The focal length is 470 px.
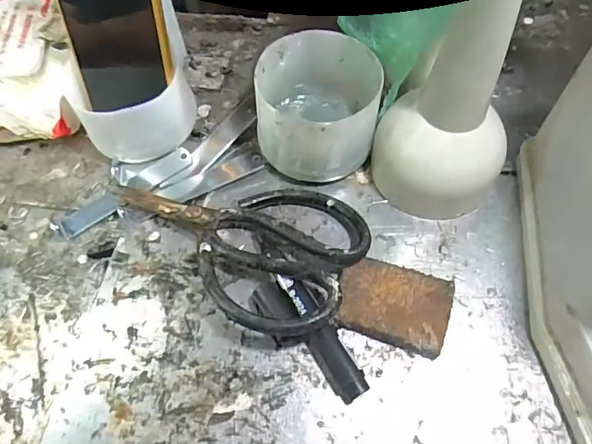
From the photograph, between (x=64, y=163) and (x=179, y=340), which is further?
(x=64, y=163)

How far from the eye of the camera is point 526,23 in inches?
17.27

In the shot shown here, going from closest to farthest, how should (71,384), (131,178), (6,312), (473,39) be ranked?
(473,39) < (71,384) < (6,312) < (131,178)

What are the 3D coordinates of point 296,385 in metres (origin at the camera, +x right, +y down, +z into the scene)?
(0.000, 0.098, 0.283)

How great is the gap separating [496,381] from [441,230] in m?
0.104

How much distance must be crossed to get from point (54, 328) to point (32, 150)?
0.163 metres

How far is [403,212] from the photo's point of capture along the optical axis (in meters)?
0.340

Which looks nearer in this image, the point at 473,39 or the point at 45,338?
the point at 473,39

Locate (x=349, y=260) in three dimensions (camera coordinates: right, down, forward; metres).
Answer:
(0.034, 0.024, 0.301)

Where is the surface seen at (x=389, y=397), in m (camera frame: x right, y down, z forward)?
(0.055, 0.104, 0.279)

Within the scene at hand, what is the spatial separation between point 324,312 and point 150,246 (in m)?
0.140

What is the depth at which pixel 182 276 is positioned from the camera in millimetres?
321

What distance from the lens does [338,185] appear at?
0.353 meters

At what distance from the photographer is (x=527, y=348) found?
0.290m

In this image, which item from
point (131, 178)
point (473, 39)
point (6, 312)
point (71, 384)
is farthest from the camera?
point (131, 178)

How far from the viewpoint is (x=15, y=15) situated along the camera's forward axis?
0.400m

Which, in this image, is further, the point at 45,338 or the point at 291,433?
the point at 45,338

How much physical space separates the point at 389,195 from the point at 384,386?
132mm

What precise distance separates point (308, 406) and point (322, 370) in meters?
0.022

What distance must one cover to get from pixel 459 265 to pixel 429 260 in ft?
0.067

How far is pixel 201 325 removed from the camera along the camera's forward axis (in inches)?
11.90

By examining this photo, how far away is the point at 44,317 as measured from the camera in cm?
31.8

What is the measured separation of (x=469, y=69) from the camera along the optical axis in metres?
0.262
